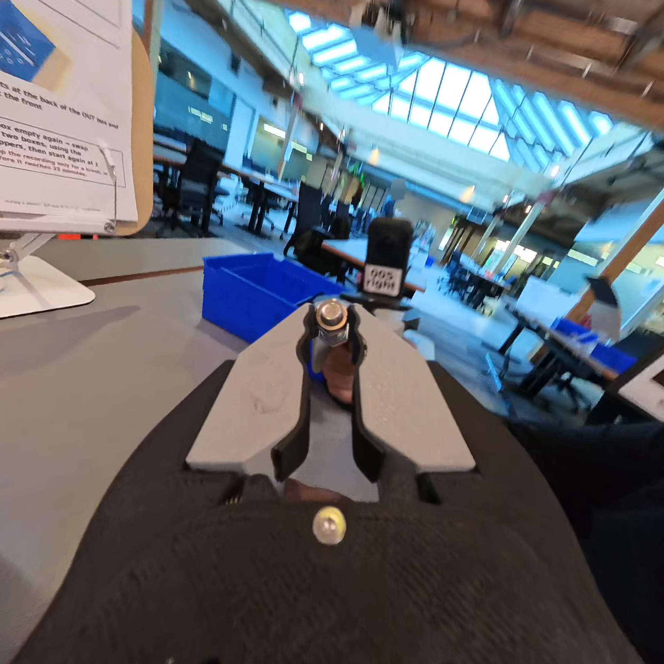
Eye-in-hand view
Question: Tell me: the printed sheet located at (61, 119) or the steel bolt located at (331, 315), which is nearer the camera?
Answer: the steel bolt

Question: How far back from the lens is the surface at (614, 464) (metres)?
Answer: 0.33 metres

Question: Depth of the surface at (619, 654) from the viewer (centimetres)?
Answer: 4 centimetres

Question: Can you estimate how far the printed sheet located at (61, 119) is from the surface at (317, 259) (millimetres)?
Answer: 2211 millimetres

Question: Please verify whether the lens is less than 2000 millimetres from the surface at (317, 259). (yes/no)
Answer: no

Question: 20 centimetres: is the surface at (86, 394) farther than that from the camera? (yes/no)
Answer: yes

